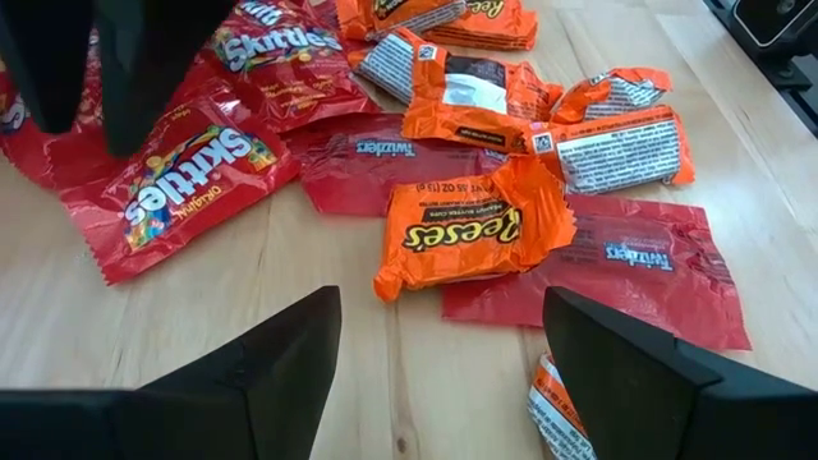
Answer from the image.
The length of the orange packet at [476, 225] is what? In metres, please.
approx. 0.065 m
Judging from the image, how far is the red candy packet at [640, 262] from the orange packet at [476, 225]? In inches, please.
approx. 2.6 in
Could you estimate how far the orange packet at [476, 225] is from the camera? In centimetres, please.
approx. 15.5 cm
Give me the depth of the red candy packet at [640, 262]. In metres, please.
approx. 0.158 m
